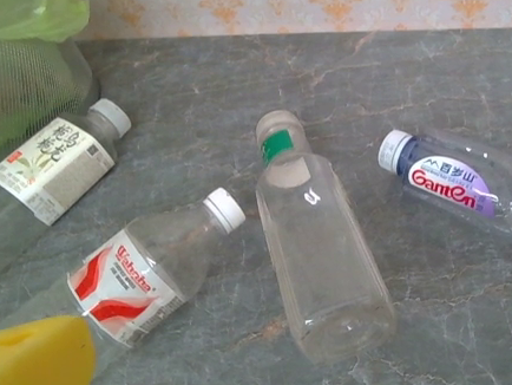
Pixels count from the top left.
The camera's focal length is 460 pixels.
Q1. If I tell someone standing where the camera is to look right of the red-white labelled bottle at (132, 282) to find the white-labelled bottle at (51, 162), is that correct advice?
a) yes b) no
A1. b) no

Q2. Which side edge of the image is the red-white labelled bottle at (132, 282) not nearer to than the white-labelled bottle at (51, 162), left or right?
a) left b) right
A2. a) left

